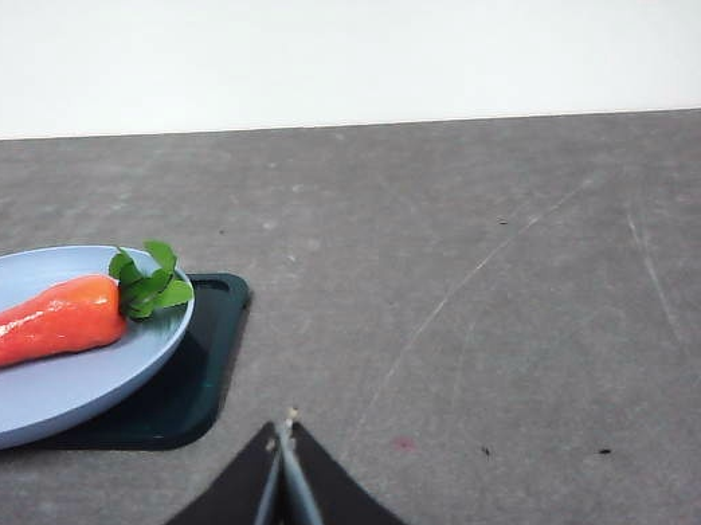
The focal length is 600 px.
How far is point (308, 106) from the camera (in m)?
0.699
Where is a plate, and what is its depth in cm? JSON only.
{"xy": [27, 402], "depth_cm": 31.7}
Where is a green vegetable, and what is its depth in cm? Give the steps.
Position in the image: (144, 294)
Edge pixels: (119, 288), (174, 265)
Size in the image = √((174 - 119)² + (288 - 265)²) = 60 px
Real size ≈ 3.6 cm
Depth = focal length × real size / size in the image = 600 × 3.6 / 60 = 36.0 cm
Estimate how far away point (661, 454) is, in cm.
27.0
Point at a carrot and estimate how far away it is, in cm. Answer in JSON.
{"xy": [78, 314], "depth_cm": 33.2}
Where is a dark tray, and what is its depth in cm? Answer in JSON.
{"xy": [173, 408], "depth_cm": 31.0}
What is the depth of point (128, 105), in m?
0.717
